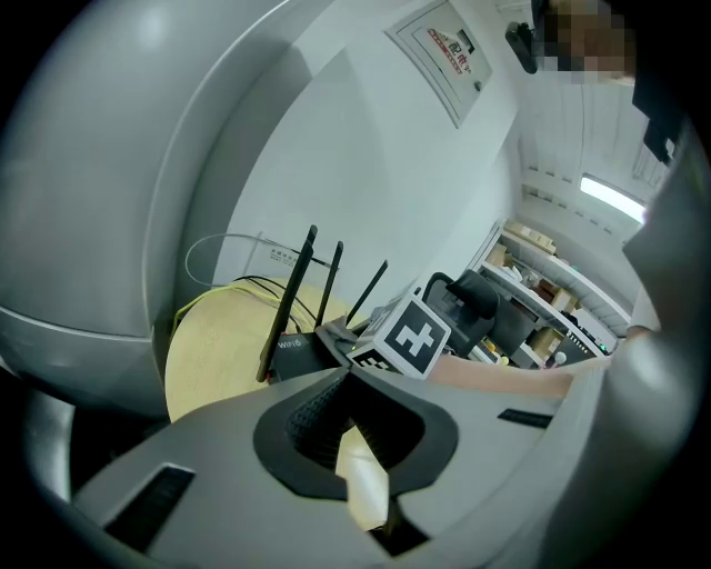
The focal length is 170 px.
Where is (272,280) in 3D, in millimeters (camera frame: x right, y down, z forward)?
(-238, 5, 471)

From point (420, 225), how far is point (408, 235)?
8.2cm

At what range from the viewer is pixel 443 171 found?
24.52 inches

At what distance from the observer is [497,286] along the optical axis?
6.270 ft

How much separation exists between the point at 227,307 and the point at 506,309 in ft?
6.336

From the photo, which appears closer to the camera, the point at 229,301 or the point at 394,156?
the point at 229,301

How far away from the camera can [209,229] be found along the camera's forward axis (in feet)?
1.296

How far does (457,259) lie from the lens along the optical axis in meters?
1.524

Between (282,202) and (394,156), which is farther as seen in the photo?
(394,156)

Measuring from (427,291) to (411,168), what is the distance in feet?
2.126

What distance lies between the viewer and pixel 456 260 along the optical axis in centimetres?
152.5

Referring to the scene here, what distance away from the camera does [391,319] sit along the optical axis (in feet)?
0.483

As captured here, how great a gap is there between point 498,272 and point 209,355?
2256 millimetres

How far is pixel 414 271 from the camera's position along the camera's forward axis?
2.987 ft

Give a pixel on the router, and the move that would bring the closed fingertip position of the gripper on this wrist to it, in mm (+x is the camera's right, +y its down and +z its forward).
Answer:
[293,351], offset (-102, 63, 137)

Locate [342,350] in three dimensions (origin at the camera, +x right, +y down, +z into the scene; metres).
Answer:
(-0.017, 0.121, 0.267)

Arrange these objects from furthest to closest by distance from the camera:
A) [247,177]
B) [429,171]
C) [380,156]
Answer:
[429,171], [380,156], [247,177]

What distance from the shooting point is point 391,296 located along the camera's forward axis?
0.928 m
